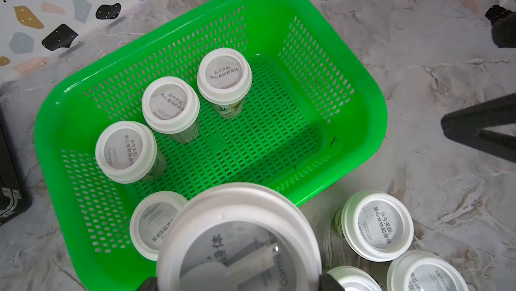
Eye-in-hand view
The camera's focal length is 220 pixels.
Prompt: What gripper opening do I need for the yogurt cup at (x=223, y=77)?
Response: approximately 6.7 centimetres

